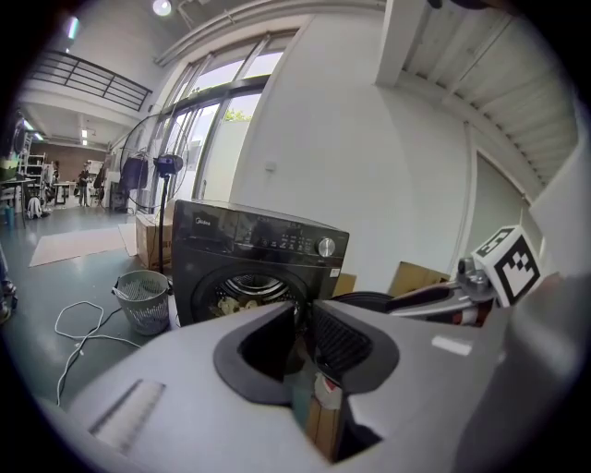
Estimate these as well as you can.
| depth at the spot at (291, 211) | 1.18 m |
| the spot at (373, 242) → the spot at (309, 203) length | 0.63 m |
| estimated depth of the spot at (343, 260) | 0.50 m |
| estimated depth of the spot at (373, 242) | 1.08 m |
| lens-to-spot at (190, 180) distance | 1.79 m |
| the spot at (324, 263) vs the spot at (309, 203) closest | the spot at (324, 263) |
| estimated depth of the spot at (186, 276) | 0.36 m |
| spatial distance the spot at (190, 180) to the spot at (291, 211) | 1.85 m |
